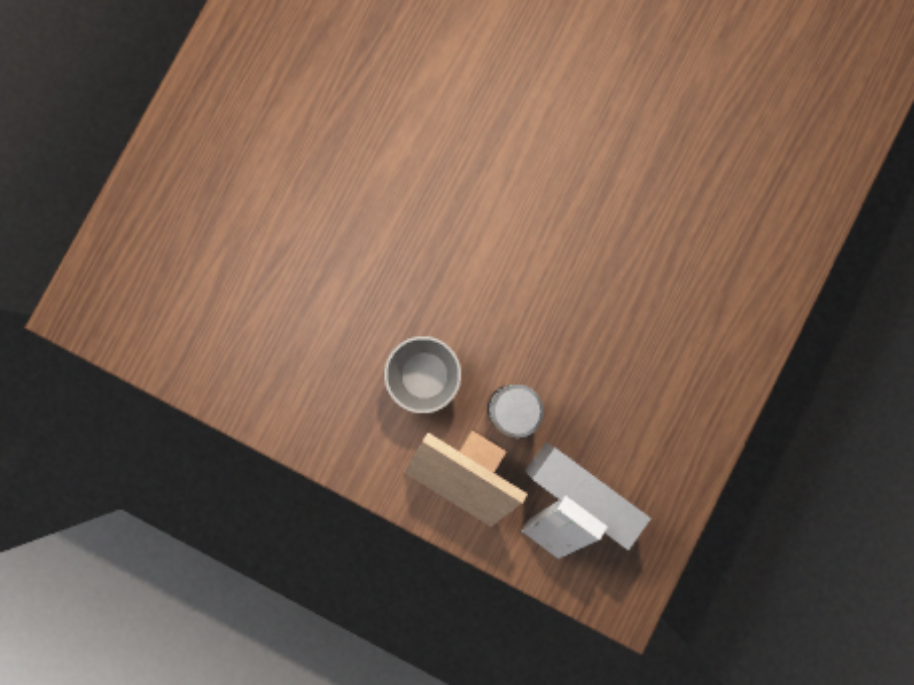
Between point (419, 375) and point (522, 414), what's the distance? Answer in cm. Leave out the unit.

17.3

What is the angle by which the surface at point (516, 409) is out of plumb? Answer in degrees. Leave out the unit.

90

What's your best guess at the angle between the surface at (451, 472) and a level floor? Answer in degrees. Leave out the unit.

71

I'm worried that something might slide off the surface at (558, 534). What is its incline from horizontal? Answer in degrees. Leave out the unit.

70

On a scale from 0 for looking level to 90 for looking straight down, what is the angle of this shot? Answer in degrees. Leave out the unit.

88

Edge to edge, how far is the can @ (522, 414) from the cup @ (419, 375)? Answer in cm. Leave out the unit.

3.6

